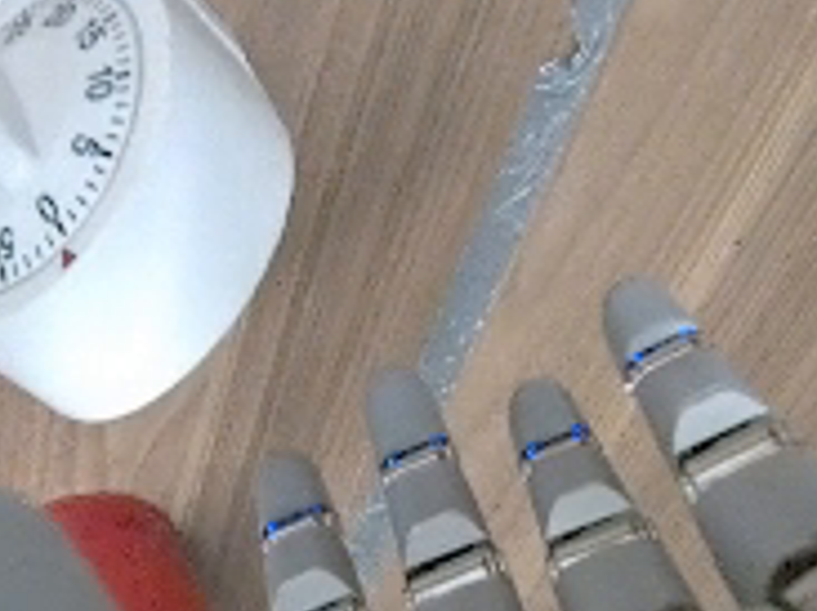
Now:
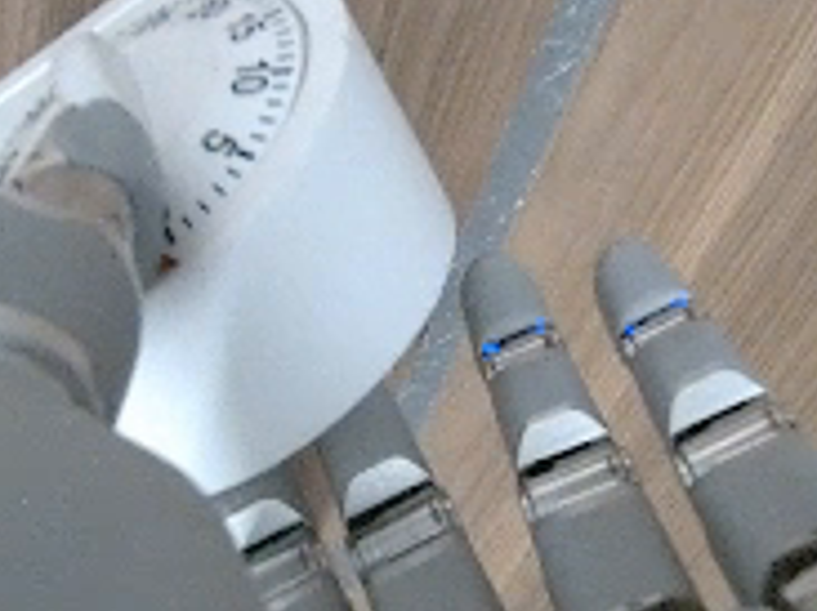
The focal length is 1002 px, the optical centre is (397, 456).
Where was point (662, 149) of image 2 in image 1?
[623, 262]
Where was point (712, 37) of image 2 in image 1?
[670, 154]
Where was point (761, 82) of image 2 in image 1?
[719, 192]
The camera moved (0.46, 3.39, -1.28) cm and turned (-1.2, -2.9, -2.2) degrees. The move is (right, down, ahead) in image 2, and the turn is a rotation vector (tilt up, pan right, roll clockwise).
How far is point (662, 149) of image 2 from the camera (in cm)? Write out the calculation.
Same point in image 1: (623, 262)
Lens distortion: small, but non-square pixels can throw off triangulation
Depth by eye ~ 35.4 cm
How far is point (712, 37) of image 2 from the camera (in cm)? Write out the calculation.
Same point in image 1: (670, 154)
Lens distortion: small, but non-square pixels can throw off triangulation
Depth by eye ~ 33.0 cm
